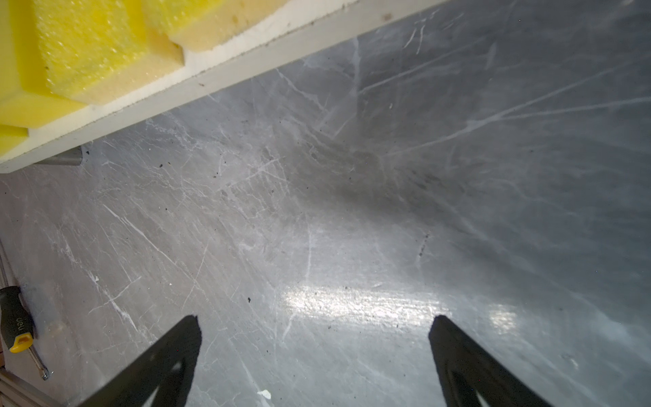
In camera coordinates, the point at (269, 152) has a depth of 0.16 meters.
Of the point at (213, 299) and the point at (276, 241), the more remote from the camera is the point at (213, 299).
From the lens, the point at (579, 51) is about 0.10 meters away.
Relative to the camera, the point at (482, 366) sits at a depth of 0.07 meters.
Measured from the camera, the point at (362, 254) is 0.14 meters away.
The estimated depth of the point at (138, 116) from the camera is 0.13 meters.
